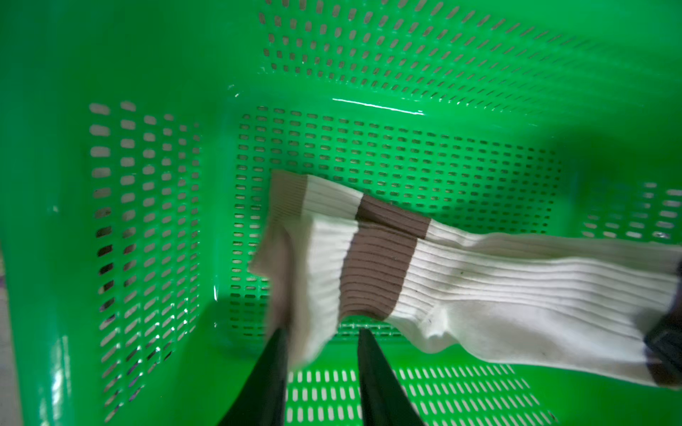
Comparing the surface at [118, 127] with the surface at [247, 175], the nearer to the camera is the surface at [118, 127].
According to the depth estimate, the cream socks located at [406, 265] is 17.4 centimeters from the camera.
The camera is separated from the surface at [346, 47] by 12.2 centimeters.
